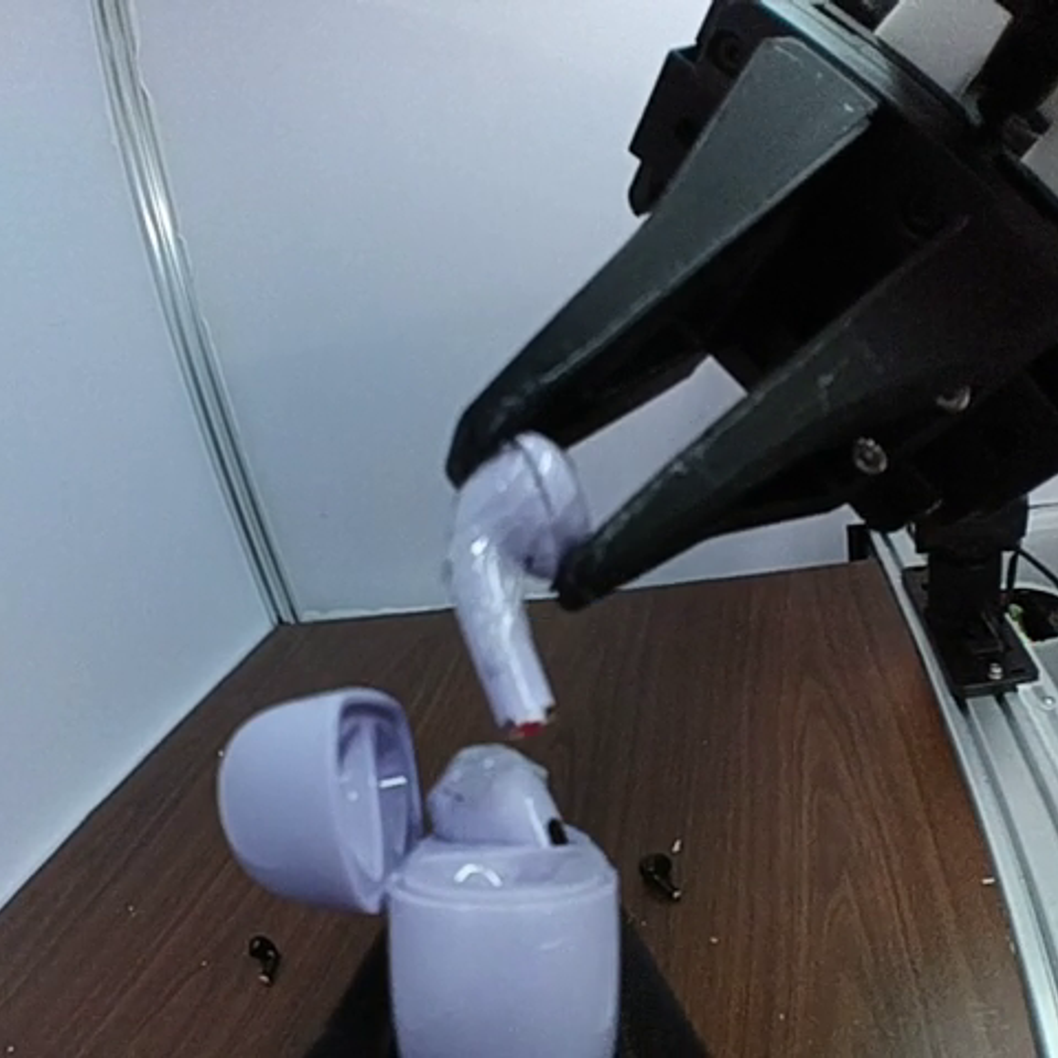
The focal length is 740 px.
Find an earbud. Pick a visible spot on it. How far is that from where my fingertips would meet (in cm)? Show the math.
Where the fingertips would meet: pixel (507, 935), depth ≈ 9.3 cm
Earbud: pixel (521, 512), depth ≈ 7.7 cm
Ahead = object depth - fingertip depth = 7.7 - 9.3 = -1.6 cm
Right of the fingertips ≈ 0.1 cm
Down from the fingertips ≈ -5.7 cm
Straight-line distance = sqrt(ahead^2 + right^2 + down^2) = sqrt((-1.6)^2 + 0.1^2 + (-5.7)^2) = 5.9 cm
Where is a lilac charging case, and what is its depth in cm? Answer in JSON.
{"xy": [503, 915], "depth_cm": 6.4}
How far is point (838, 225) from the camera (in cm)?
10.3
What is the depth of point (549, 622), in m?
0.734
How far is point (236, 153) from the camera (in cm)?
74.4
